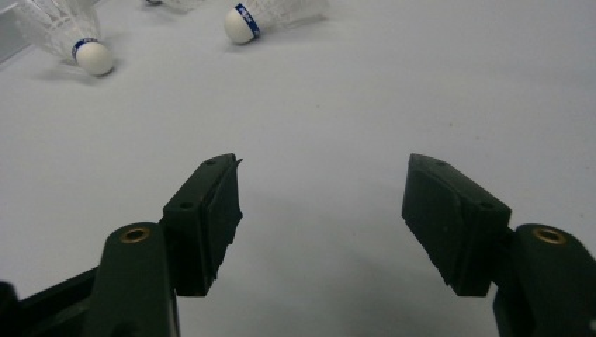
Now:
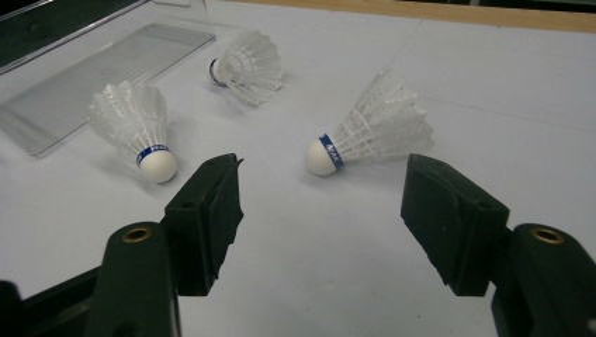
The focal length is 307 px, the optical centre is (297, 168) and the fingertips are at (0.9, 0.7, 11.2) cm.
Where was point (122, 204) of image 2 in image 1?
[68, 98]
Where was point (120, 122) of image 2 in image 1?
[51, 24]
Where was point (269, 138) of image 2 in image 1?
[197, 31]
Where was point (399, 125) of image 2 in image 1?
out of view
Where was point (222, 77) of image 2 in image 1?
out of view
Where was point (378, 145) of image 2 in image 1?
[285, 10]
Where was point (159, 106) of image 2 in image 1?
[87, 5]
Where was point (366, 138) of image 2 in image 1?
[274, 7]
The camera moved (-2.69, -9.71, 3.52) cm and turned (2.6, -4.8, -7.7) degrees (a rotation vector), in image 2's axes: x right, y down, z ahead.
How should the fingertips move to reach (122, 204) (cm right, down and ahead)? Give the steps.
In image 1: (68, 98)
Lens distortion: small
Without the rotation = (68, 98) rotated by (-2.6, 4.8, 7.7) degrees = (117, 90)
Disparity in y = 90 - 204 = -114 px
Pixels from centre = 90 - 168 = -78 px
Depth = (focal length · move down - pixels from centre · move ahead) / disparity = (307 · (-9.71) - (-78) · 3.52) / (-114) = (-2980.97 - (-274.56)) / (-114) = -2706.41 / (-114) = 23.7 cm
Right of the camera = (x - centre x) · depth / focal length = (122 - 297) · 23.7 / 307 = -13.5 cm
Down from the camera = (y - centre y) · depth / focal length = (204 - 168) · 23.7 / 307 = 2.8 cm
Offset = (right, down, depth) - fingertips = (-13.5, 2.8, 23.7) - (0.9, 0.7, 11.2) = (-14.4, 2.1, 12.5) cm
Between the fingers? no
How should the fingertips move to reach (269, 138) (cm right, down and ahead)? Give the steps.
In image 1: (197, 31)
Lens distortion: small
Without the rotation = (197, 31) rotated by (-2.6, 4.8, 7.7) degrees = (244, 40)
Disparity in y = 40 - 138 = -98 px
Pixels from centre = 40 - 168 = -128 px
Depth = (focal length · move down - pixels from centre · move ahead) / disparity = (307 · (-9.71) - (-128) · 3.52) / (-98) = (-2980.97 - (-450.56)) / (-98) = -2530.41 / (-98) = 25.8 cm
Right of the camera = (x - centre x) · depth / focal length = (269 - 297) · 25.8 / 307 = -2.4 cm
Down from the camera = (y - centre y) · depth / focal length = (138 - 168) · 25.8 / 307 = -2.5 cm
Offset = (right, down, depth) - fingertips = (-2.4, -2.5, 25.8) - (0.9, 0.7, 11.2) = (-3.3, -3.2, 14.6) cm
Between the fingers? no
